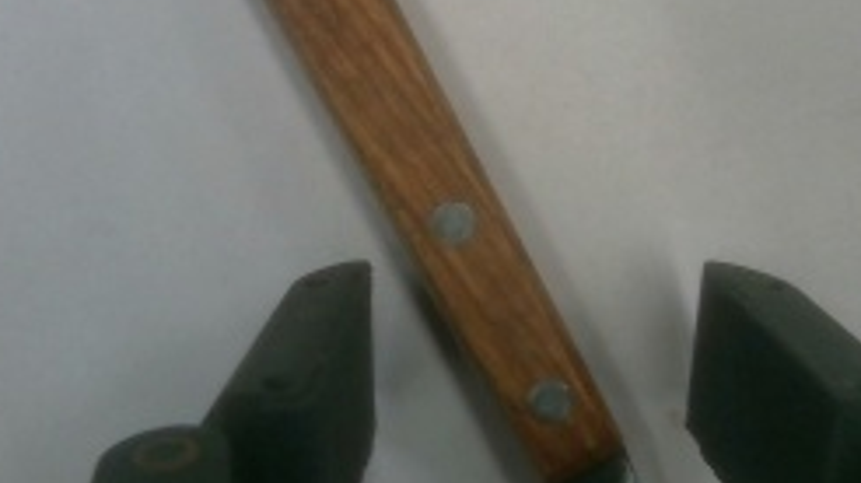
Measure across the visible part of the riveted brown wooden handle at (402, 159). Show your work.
True span: about 1.4 cm
Endpoints: (370, 177), (459, 127)
Span in pixels = sqrt((459 - 370)^2 + (177 - 127)^2) = 102 px
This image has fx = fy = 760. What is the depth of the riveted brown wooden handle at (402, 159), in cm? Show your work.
Depth = focal length * true span / span in pixels = 760 * 1.4 / 102 = 10.4 cm
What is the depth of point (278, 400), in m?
0.066
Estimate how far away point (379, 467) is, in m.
0.116
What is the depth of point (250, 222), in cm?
11.4
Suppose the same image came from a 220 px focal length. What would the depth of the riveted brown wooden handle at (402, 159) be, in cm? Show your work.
Depth = focal length * true span / span in pixels = 220 * 1.4 / 102 = 3.0 cm
